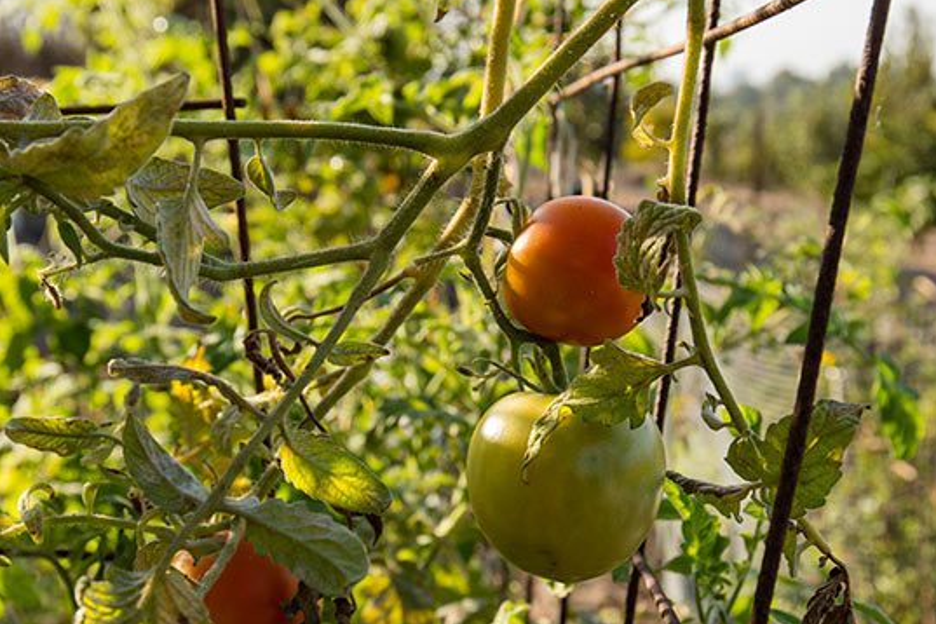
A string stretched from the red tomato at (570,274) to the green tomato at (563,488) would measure 3.0 inches.
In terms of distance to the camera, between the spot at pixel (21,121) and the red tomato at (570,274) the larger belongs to the red tomato at (570,274).
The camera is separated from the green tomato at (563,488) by 18.5 inches.
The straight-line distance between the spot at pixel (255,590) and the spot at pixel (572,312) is 6.4 inches.
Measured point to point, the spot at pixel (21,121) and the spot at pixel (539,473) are 8.1 inches apart.
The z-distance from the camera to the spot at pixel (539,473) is 18.5 inches.
